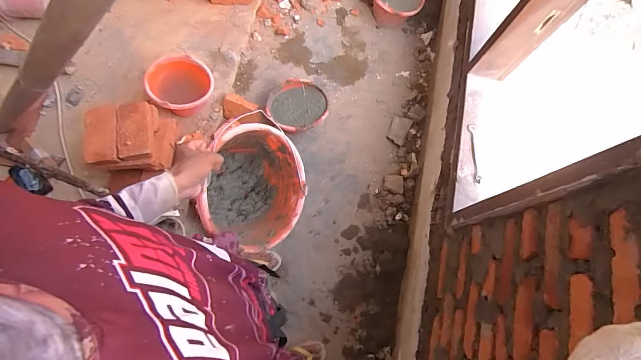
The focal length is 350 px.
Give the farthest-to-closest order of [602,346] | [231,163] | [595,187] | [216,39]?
[216,39] > [231,163] > [595,187] > [602,346]

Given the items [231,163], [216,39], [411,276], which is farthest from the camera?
[216,39]

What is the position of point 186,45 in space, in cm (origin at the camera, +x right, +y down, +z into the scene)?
(-63.8, -63.8, 165.3)

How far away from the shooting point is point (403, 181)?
1.59m

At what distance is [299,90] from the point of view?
1525 millimetres

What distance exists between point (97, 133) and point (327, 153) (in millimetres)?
907

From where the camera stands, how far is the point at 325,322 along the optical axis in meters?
1.43

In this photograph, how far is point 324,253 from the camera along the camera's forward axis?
1.49 meters

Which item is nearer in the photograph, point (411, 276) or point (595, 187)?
point (595, 187)

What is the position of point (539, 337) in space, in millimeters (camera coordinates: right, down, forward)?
(378, 273, 602)

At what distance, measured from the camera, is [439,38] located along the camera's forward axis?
179.7 centimetres

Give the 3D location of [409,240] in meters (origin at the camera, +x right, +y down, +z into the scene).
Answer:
(0.383, 0.260, 1.501)

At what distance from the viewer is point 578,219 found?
579 millimetres

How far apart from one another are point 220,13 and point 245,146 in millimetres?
1265

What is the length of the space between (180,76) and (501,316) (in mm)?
1381

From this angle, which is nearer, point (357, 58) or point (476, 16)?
point (476, 16)

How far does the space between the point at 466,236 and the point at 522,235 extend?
0.959 feet

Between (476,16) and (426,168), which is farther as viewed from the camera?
(426,168)

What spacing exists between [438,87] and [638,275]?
1.41m

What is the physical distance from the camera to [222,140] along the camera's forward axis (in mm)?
640

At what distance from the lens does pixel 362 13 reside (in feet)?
6.12

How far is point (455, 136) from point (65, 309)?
126.9 cm

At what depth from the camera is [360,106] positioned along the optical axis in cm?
170.9
